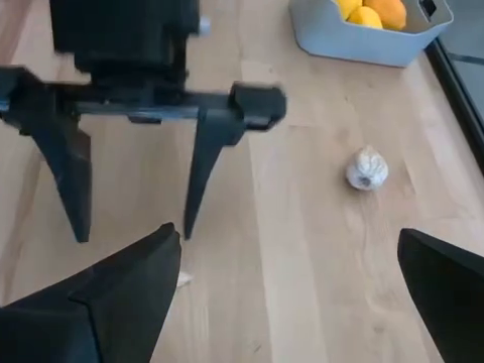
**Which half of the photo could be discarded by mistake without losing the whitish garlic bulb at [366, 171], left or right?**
Left

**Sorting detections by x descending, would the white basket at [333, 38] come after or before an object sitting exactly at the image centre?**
Before

